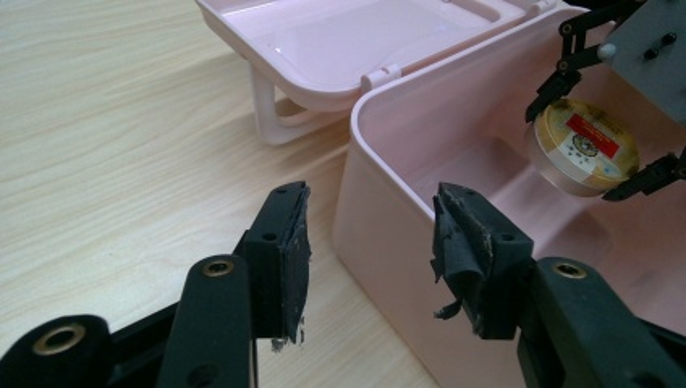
- What's the depth to the spot at [586, 83]? [centimeters]
- Approximately 25.5 centimeters.
- How far away from the viewer does the spot at [516, 63] sit? [centimeters]
- Approximately 25.3 centimeters.
- Would you say the spot at [326, 236] is behind the spot at [288, 307], depth-wise, from the camera's view? Answer yes or no.
- Yes.
